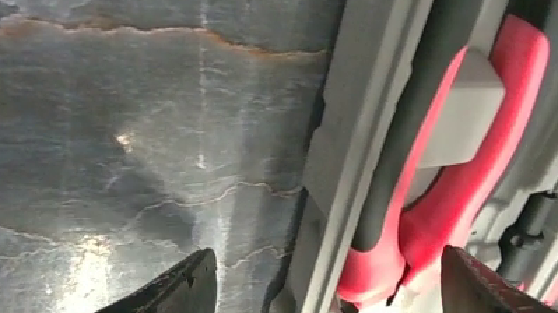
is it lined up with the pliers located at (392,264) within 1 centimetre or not no
